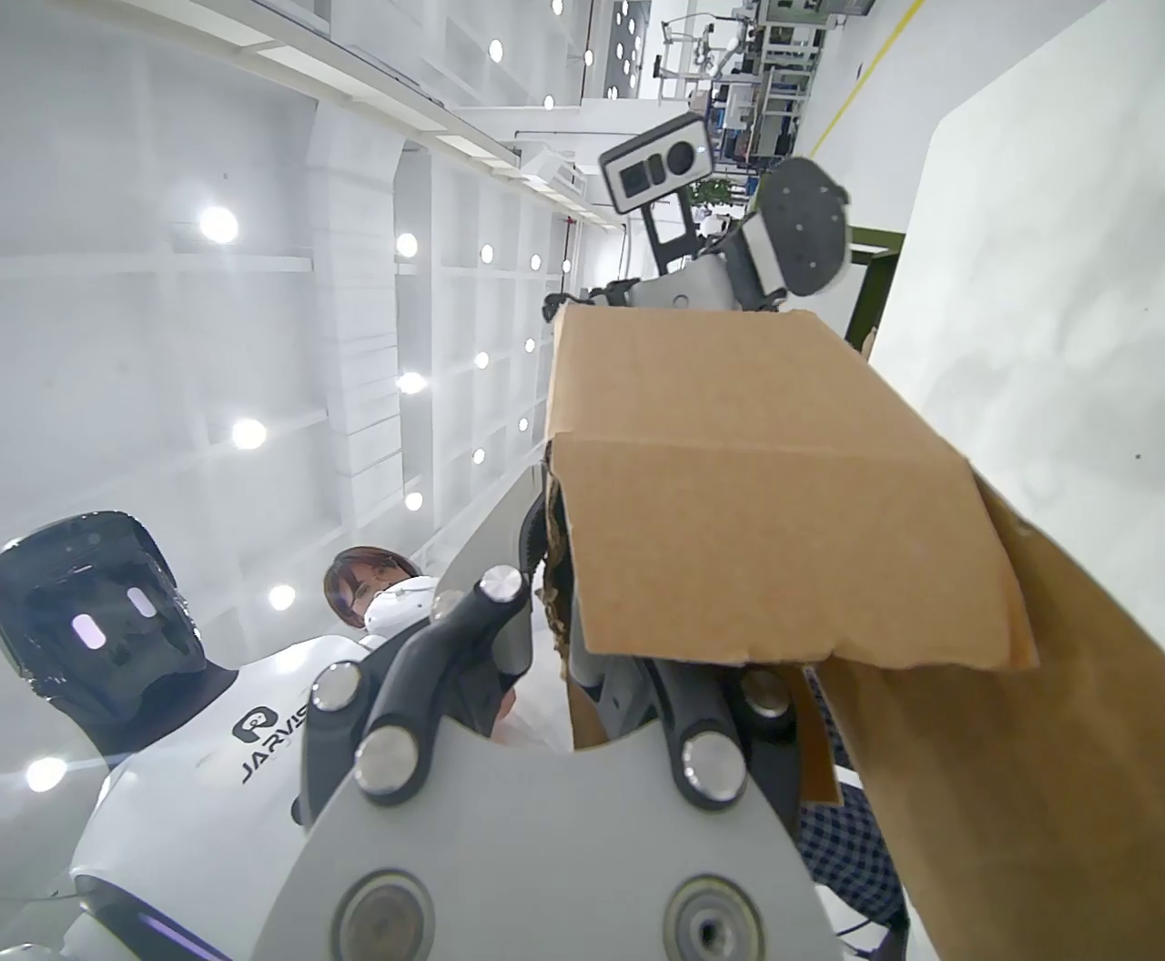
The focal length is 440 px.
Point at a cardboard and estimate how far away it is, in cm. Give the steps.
Location: (770, 505)
Opposite edges: (559, 481), (977, 493)
Span in the image = √((977 - 559)² + (493 - 481)²) = 418 px
Physical span ≈ 7.6 cm
Distance = focal length × physical span / span in the image = 440 × 7.6 / 418 = 8.0 cm
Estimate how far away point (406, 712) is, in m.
0.061
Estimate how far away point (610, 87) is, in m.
4.594
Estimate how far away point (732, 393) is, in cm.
9.5
